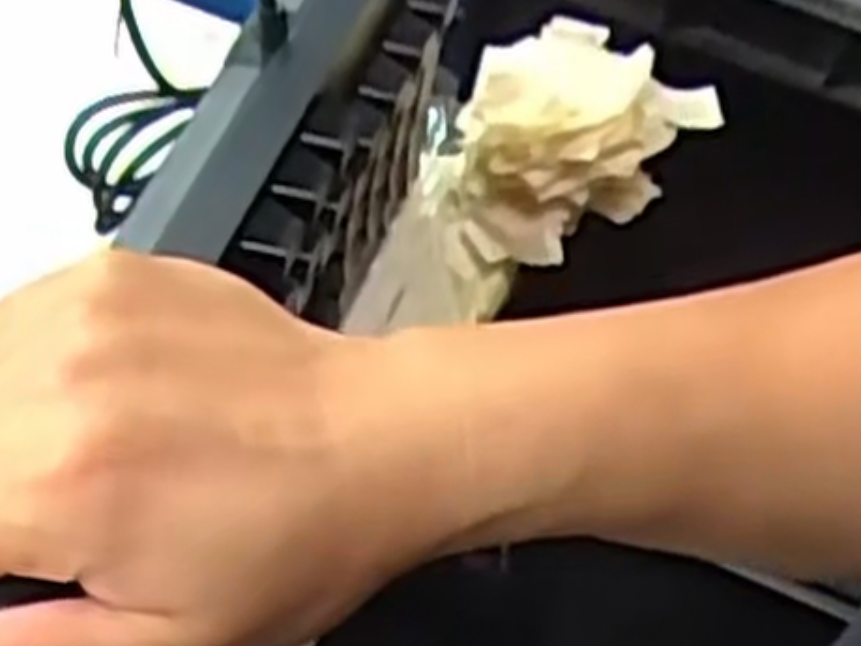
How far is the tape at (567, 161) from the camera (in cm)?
51.6
